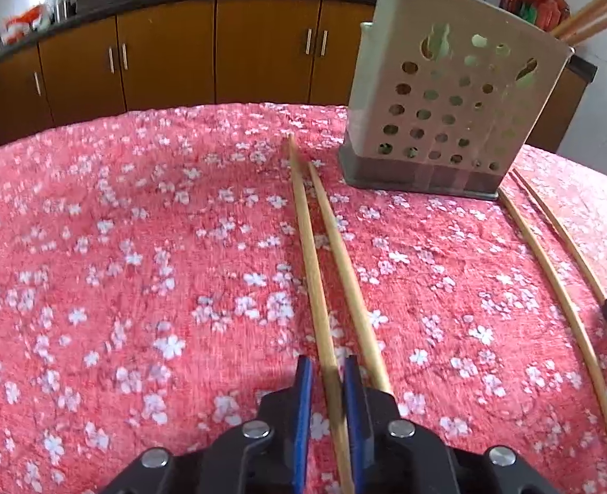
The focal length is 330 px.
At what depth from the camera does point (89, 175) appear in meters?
0.215

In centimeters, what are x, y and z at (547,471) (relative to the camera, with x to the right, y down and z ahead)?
(10.9, 9.8, 9.1)

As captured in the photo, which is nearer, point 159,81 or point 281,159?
point 281,159

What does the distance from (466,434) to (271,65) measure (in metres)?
1.313

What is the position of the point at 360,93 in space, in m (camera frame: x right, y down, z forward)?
(0.035, -0.100, 0.195)

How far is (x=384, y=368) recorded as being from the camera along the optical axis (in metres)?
0.126

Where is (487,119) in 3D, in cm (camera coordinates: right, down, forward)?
(11.9, -8.9, 18.2)

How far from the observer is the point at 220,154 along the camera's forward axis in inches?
9.38

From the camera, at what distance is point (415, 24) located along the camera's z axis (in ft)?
0.449

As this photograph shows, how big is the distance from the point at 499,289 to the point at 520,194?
0.141 metres

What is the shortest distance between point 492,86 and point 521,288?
0.128 meters

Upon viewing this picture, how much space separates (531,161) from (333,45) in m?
1.057

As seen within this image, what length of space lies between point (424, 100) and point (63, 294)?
231 mm

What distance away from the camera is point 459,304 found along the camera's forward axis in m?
0.156

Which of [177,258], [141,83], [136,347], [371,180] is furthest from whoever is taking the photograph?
[141,83]

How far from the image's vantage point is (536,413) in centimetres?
11.2

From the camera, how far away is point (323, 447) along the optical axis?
0.104m

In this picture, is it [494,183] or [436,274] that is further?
[494,183]

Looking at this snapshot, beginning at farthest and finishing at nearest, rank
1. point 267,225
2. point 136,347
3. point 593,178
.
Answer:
point 593,178, point 267,225, point 136,347

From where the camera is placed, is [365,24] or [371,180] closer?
[365,24]

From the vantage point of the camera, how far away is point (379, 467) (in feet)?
0.203

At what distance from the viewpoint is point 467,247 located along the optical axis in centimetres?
18.8

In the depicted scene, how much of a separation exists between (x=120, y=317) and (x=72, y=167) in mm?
175
